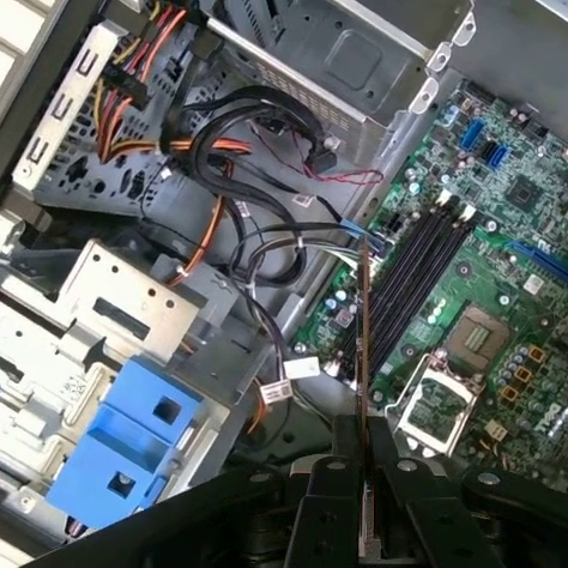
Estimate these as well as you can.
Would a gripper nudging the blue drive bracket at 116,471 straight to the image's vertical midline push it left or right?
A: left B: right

B

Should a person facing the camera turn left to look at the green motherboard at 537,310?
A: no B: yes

B

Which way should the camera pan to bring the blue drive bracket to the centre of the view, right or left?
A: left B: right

A

